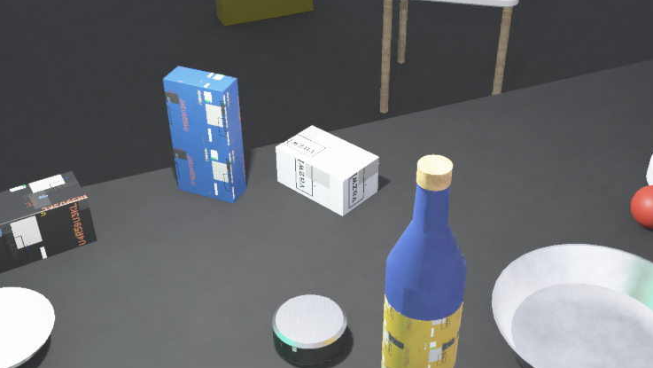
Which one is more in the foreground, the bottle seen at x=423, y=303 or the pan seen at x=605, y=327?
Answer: the bottle
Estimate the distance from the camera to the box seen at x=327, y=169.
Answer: 1.119 meters
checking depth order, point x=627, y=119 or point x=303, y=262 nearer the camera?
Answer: point x=303, y=262
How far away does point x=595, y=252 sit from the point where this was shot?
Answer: 1.010 meters
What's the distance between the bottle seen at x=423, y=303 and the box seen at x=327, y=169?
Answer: 0.399 meters
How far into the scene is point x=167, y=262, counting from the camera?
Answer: 1.061 meters
